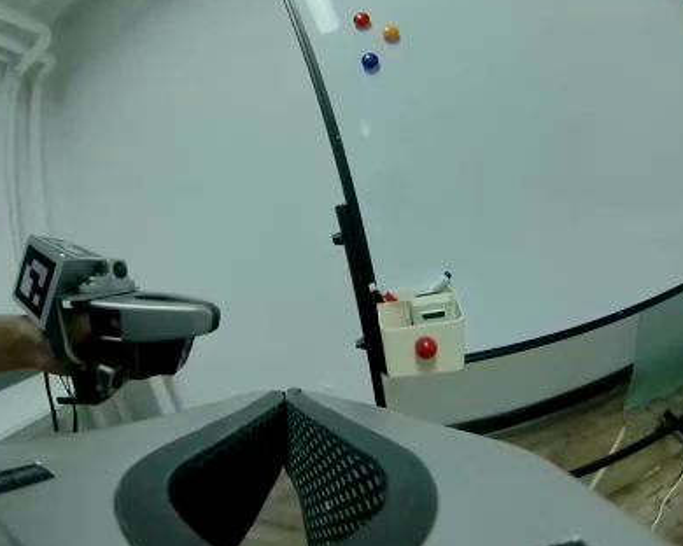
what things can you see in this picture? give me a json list ["whiteboard", "round magnets", "white holder box", "markers", "hand-held gripper", "person's hand", "wall", "pipes", "wood-look floor", "black cable"]
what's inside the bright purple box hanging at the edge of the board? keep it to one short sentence the box is actually white or cream, not purple, and it has markers and a pale boxy item in it.
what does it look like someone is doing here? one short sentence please someone seems to be using hand-held grippers near a whiteboard, maybe to handle the things on it.
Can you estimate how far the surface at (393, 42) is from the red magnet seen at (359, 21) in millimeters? 76 millimetres
